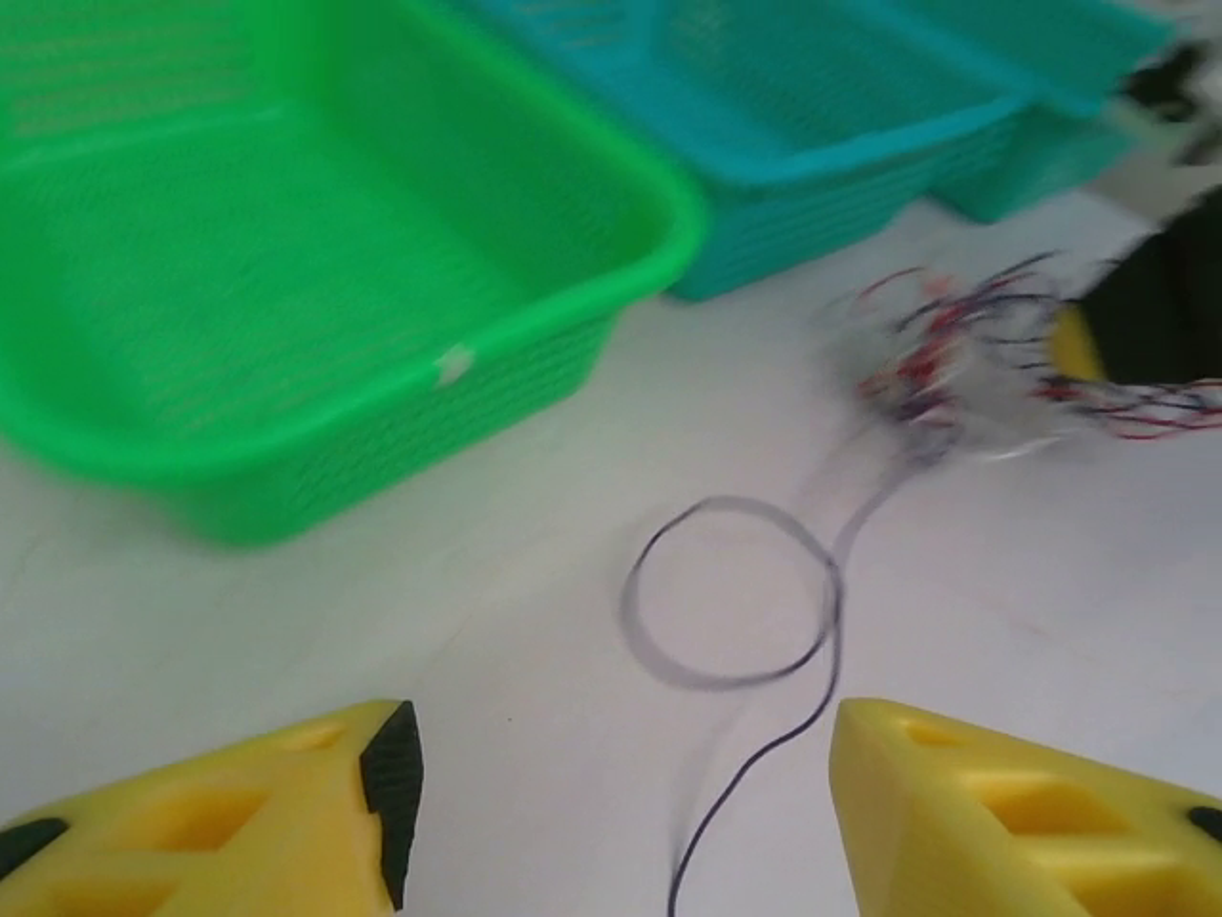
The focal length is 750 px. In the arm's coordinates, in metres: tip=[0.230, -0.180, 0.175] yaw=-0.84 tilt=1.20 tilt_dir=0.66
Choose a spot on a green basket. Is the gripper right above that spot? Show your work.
Green basket: pixel (316, 239)
Spot straight below the gripper: below the picture
Error right in the picture ~ -0.140 m
Error up in the picture ~ 0.324 m
Picture right, in the arm's axes = (cos(yaw), sin(yaw)) = (cos(-0.84), sin(-0.84)) = (0.667, -0.745)
Picture up, in the arm's axes = (-sin(yaw), cos(yaw)) = (0.745, 0.667)
Move = error right * picture right + error up * picture up = -0.140 * (0.667, -0.745) + 0.324 * (0.745, 0.667) = (0.148, 0.320) m
Target = tip + move = (0.230, -0.180) + (0.148, 0.320) = (0.378, 0.140) m
Length of the move = sqrt(0.148**2 + 0.320**2) = 0.353 m
Lined up (within 0.02 m)? 0.353 >= 0.02, so no
